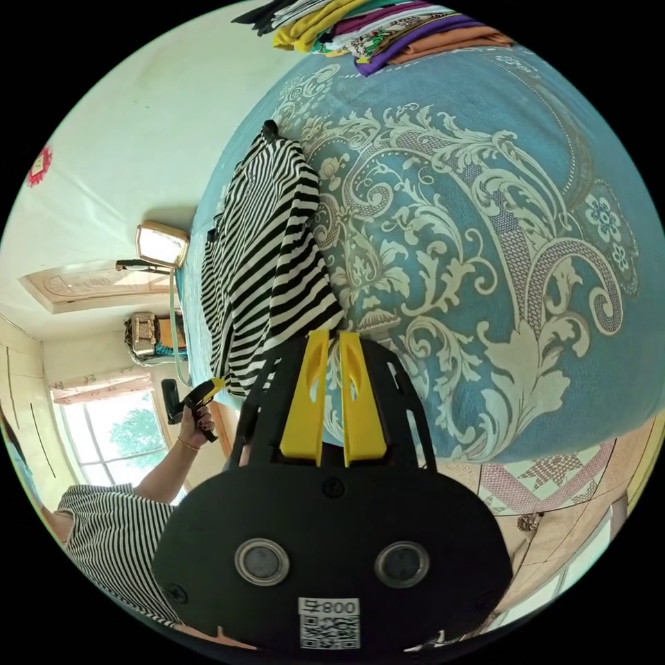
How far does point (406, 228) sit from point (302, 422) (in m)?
0.14

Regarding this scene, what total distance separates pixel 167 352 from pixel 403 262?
2738mm

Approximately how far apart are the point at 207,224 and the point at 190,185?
321 millimetres

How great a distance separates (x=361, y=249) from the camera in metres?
0.15

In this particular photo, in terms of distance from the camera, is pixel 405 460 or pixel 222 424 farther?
pixel 222 424

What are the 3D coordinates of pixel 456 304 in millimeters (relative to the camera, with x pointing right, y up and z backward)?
(78, 20, -107)

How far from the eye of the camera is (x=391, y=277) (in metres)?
0.14

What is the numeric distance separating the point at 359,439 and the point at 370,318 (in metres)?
0.11

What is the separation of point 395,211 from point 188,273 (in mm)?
1090

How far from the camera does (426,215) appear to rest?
11.4cm

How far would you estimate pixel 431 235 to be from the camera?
0.11 metres

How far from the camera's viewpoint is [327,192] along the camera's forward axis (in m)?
0.17

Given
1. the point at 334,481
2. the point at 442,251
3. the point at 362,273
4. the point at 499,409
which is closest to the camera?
the point at 334,481

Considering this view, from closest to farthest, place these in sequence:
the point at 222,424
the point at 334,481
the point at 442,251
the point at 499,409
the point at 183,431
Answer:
1. the point at 334,481
2. the point at 499,409
3. the point at 442,251
4. the point at 183,431
5. the point at 222,424

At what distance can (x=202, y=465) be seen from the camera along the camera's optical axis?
2.34 metres

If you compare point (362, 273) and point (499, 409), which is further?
point (362, 273)

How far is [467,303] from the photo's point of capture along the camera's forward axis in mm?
102

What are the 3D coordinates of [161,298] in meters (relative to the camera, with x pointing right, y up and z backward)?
(-1.880, 0.421, -1.605)

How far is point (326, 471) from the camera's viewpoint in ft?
0.16

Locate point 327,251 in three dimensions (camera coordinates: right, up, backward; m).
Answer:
(-0.004, 0.084, -0.182)

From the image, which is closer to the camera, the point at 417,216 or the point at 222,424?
the point at 417,216

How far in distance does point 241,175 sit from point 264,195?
162mm

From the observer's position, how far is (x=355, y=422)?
69 millimetres
